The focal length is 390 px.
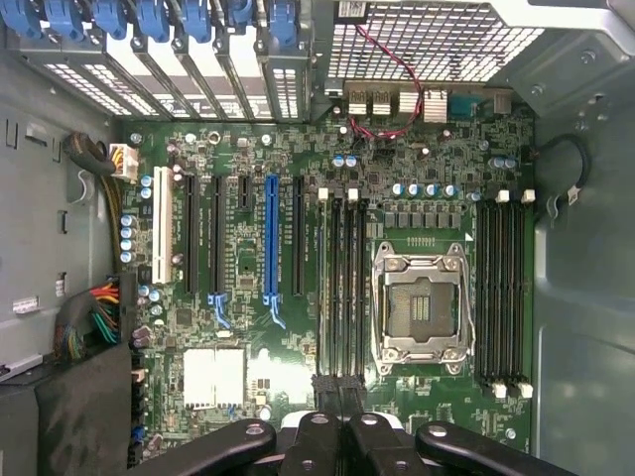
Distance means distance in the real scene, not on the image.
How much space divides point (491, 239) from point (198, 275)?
0.758ft

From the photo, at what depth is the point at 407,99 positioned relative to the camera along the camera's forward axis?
0.916ft

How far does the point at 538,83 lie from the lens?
240mm

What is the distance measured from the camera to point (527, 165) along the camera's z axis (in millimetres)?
312

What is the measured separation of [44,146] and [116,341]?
139 mm

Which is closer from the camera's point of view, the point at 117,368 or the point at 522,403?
the point at 117,368

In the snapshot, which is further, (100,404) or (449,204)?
(449,204)

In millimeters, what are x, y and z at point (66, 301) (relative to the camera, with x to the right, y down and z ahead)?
(-154, 37, 239)

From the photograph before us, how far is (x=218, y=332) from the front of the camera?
0.987 feet

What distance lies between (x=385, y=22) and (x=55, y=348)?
0.262 metres

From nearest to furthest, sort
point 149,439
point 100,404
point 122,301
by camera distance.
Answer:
point 100,404 < point 122,301 < point 149,439

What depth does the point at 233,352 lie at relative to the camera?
0.971 feet

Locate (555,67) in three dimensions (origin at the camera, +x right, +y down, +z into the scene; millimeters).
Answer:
(136, -100, 221)

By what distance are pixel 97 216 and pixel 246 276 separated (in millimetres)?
116

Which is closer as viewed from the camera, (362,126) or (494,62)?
(494,62)

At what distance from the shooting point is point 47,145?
22.5 cm

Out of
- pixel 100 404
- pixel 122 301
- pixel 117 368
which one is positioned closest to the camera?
pixel 100 404

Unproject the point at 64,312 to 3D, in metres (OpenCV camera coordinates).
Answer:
(-0.152, 0.043, 0.234)

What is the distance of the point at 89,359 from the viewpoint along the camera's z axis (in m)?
0.228

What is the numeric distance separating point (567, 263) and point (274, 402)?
241mm

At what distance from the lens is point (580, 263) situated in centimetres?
26.3

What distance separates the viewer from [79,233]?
0.852 feet

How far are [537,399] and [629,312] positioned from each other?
11.7 cm
